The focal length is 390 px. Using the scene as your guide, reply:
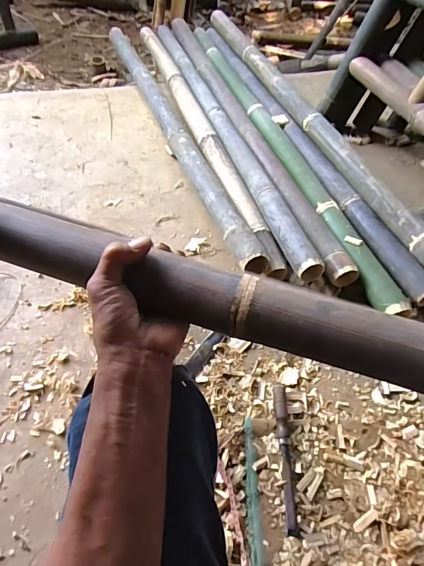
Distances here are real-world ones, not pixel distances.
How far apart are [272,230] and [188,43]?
1151 mm

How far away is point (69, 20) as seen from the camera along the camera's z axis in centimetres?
221.9

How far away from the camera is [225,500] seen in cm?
65.0

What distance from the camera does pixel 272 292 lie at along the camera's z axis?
0.337 metres

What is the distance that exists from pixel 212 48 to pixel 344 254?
119.2cm

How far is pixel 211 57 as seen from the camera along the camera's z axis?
62.02 inches

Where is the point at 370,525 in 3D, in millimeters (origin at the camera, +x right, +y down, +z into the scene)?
(259, 398, 642)

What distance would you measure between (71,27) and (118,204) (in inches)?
66.94

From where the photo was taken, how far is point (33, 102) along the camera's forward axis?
1.428 metres

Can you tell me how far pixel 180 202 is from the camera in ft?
3.635

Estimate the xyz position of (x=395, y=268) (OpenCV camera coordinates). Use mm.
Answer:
(429, -33, 914)

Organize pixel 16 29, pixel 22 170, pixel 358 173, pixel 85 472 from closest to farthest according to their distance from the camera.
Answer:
pixel 85 472, pixel 358 173, pixel 22 170, pixel 16 29

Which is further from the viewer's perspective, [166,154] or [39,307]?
[166,154]

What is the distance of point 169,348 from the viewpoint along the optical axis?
0.339 meters

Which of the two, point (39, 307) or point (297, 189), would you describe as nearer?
point (39, 307)

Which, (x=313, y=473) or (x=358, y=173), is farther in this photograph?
(x=358, y=173)

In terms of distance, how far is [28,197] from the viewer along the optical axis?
109.4cm

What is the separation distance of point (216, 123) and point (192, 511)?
1142 mm

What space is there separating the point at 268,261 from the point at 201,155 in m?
0.437

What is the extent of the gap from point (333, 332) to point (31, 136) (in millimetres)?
1279

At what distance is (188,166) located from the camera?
1.092 m

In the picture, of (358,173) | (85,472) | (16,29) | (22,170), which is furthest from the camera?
(16,29)

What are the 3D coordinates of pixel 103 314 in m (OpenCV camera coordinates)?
(-0.091, 0.027, 0.328)
